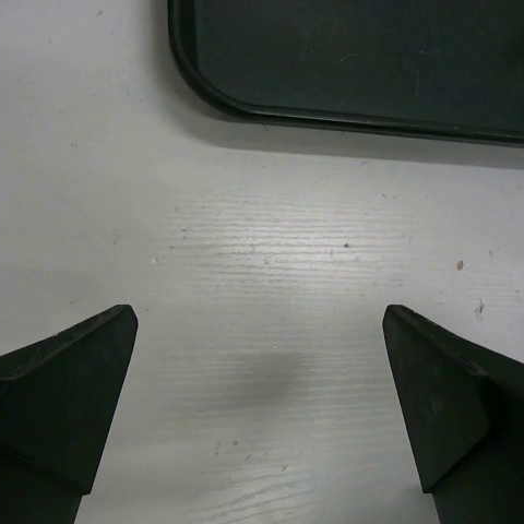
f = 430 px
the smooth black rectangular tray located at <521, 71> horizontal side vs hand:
right
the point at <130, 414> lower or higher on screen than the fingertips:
lower
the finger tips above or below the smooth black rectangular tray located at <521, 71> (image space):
below
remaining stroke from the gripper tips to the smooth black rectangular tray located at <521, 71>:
19.6 centimeters
